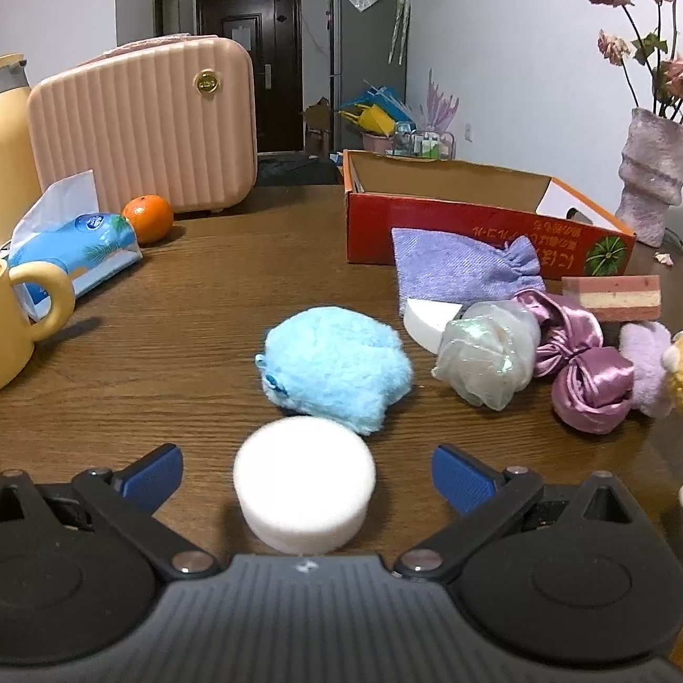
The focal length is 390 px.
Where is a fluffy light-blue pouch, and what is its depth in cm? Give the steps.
Pixel: (338, 368)
Edges: (264, 342), (410, 391)
Size in the image = sqrt((410 - 264)**2 + (391 - 342)**2) = 154 px
Actual size ~ 8.7 cm
Depth = focal length * actual size / size in the image = 390 * 8.7 / 154 = 22.0 cm
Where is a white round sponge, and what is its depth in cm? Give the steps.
Pixel: (304, 484)
Edges: (234, 485), (375, 485)
Size in the image = 375 - 234 = 141 px
Actual size ~ 5.9 cm
Depth = focal length * actual size / size in the image = 390 * 5.9 / 141 = 16.3 cm
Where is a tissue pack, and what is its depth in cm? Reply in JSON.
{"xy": [75, 252], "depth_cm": 30.8}
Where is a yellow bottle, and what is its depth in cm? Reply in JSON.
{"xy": [4, 147], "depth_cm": 37.4}
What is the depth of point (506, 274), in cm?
29.2
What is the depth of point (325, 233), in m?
0.429
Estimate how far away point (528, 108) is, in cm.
107.5
